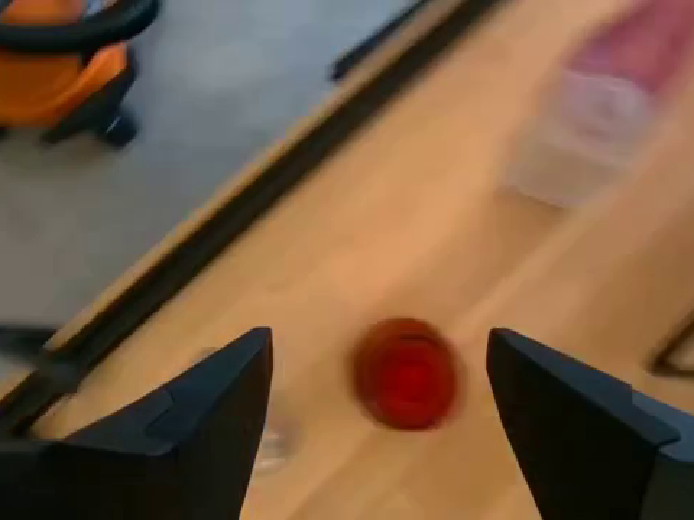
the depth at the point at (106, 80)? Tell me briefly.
Roughly 113.0 centimeters from the viewpoint.
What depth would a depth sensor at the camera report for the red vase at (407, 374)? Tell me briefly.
Roughly 28.3 centimeters from the viewpoint.
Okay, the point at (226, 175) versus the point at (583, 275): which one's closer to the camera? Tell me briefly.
The point at (583, 275) is closer.
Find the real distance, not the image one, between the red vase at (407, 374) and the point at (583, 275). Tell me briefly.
Around 14.1 centimeters.
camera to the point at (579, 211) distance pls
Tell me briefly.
Maybe 32.7 centimeters.
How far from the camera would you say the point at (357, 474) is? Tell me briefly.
29.7 centimeters or so.
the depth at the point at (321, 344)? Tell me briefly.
It's 31.5 centimeters away.
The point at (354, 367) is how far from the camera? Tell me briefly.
Estimated at 31.1 centimeters.
